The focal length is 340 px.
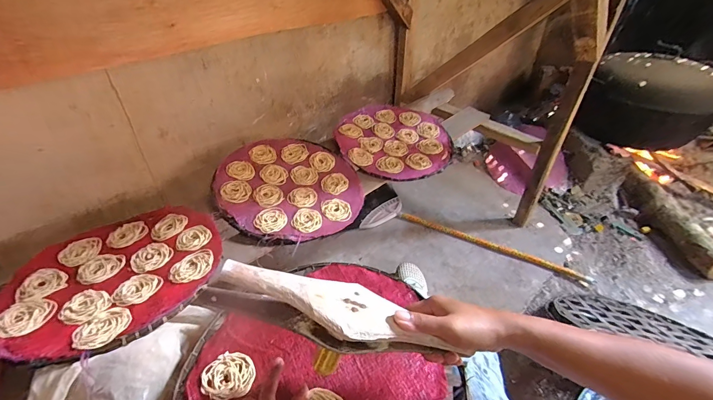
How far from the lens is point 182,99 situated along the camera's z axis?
2.980 ft

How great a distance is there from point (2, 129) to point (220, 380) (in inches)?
29.47

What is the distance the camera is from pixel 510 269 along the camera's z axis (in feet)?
3.58

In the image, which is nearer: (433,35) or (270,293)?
(270,293)

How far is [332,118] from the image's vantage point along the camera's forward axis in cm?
124.4

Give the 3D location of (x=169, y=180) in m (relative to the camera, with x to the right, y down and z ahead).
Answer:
(-0.547, -0.058, 0.983)

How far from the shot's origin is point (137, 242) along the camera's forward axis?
677 millimetres

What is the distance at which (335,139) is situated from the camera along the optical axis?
98.1 cm

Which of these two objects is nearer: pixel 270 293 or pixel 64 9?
pixel 270 293

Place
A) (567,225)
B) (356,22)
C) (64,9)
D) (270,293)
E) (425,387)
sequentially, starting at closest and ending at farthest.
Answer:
(270,293) → (425,387) → (64,9) → (356,22) → (567,225)

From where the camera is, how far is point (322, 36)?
1054 mm

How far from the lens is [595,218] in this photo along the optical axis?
4.181 ft

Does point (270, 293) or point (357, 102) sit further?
point (357, 102)

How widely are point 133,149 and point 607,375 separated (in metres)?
1.06

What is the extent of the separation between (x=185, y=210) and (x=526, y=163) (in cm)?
128.1

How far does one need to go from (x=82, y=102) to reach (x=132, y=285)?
48.9cm

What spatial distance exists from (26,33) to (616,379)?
100.5 cm

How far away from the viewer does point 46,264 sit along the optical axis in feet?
2.05

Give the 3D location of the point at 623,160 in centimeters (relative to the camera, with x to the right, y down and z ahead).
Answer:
(102.8, -15.3, 129.1)

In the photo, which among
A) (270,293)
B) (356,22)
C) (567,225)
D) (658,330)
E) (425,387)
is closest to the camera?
(270,293)

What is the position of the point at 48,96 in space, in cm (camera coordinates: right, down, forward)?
(-67.1, -22.6, 73.0)

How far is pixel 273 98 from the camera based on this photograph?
1076 millimetres

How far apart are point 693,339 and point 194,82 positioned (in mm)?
1426
